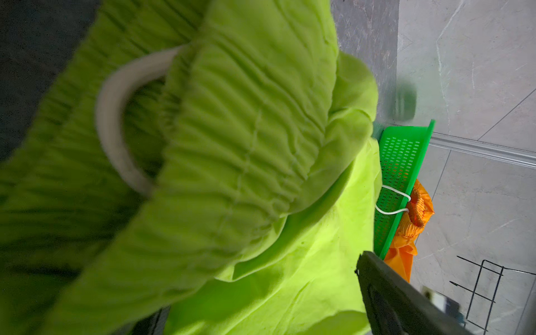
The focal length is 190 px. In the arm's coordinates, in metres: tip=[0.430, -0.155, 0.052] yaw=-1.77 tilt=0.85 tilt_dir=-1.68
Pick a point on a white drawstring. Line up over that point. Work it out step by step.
White drawstring: pixel (404, 210)
Where the gripper would land: (215, 227)
Error right in the image ≈ 0.392 m
Error up in the image ≈ -0.161 m, after correcting for the viewing angle (in raw pixels, the point is above the landing spot)
Image right, in the arm's axes = (cos(yaw), sin(yaw)) = (cos(-1.77), sin(-1.77)) = (-0.198, -0.980)
Image up, in the arm's axes = (-sin(yaw), cos(yaw)) = (0.980, -0.198)
Move = error right × image right + error up × image up = 0.392 × (-0.198, -0.980) + (-0.161) × (0.980, -0.198) = (-0.235, -0.352) m
New position = tip + move = (0.430, -0.155) + (-0.235, -0.352) = (0.195, -0.507) m
Distance to move = √((-0.235)² + (-0.352)²) = 0.423 m
Lined up before the move (within 0.02 m)? 0.423 ≥ 0.02, so no
